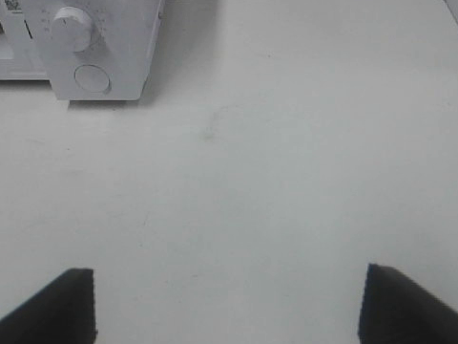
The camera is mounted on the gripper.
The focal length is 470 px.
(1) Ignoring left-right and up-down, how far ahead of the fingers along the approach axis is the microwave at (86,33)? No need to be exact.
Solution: 14 inches
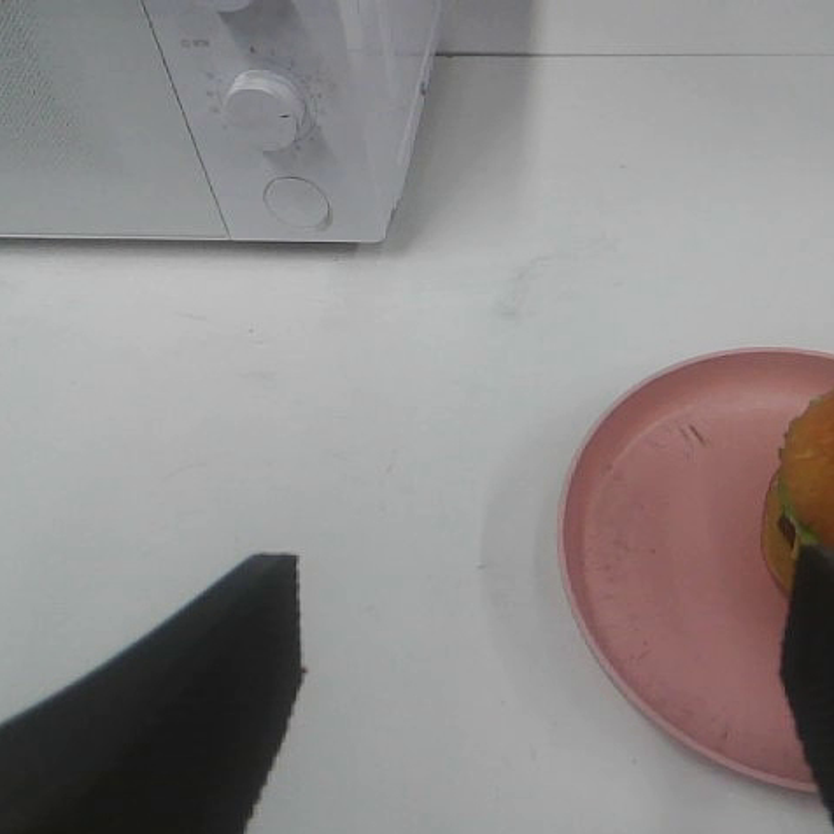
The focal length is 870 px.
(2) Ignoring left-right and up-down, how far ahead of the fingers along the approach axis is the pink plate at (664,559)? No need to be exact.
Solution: 9 inches
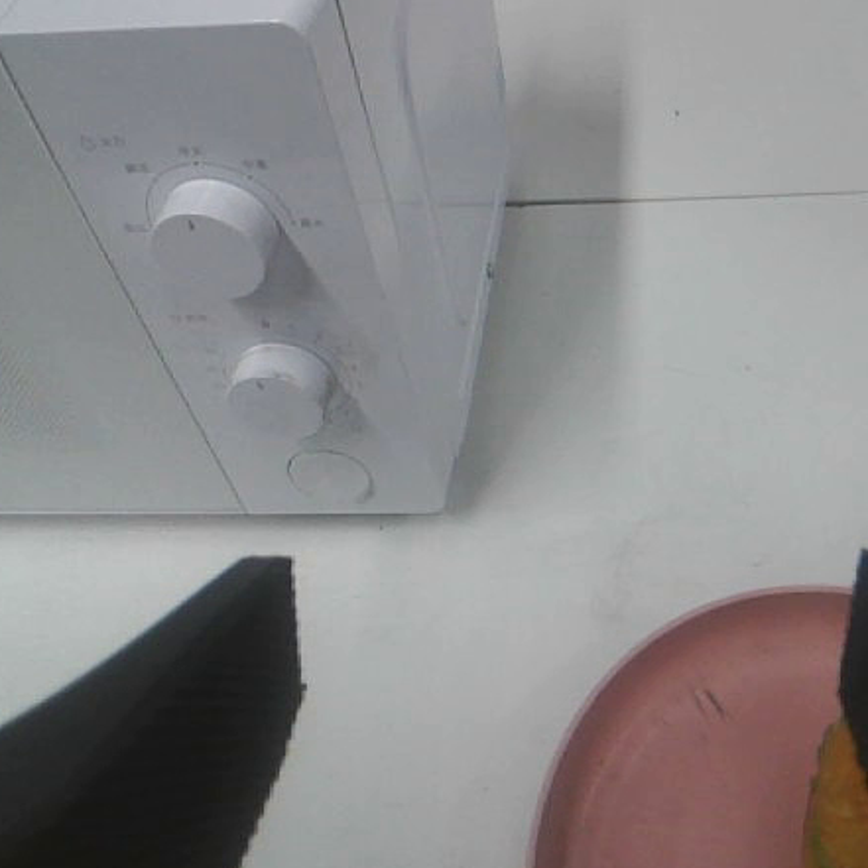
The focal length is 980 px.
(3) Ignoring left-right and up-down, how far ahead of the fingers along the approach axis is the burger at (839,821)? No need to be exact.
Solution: 5 inches
